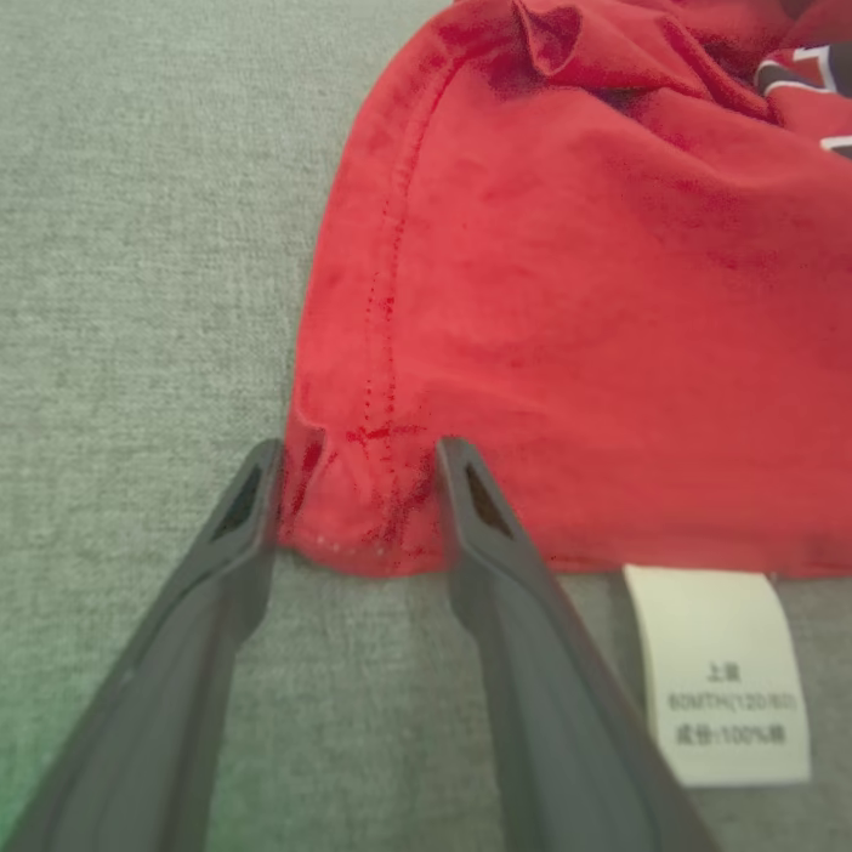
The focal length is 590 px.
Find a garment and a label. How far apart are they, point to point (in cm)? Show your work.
Garment: pixel (721, 271), depth ≈ 14.6 cm
Label: pixel (726, 720), depth ≈ 9.2 cm
Offset across the image ≈ 9.4 cm
Depth offset = 14.6 - 9.2 = 5.4 cm
Straight-line distance = √(offset across the image² + depth offset²) = √(9.4² + 5.4²) = 10.8 cm
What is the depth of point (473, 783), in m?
0.09
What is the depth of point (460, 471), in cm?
9.6
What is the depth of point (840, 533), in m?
0.12
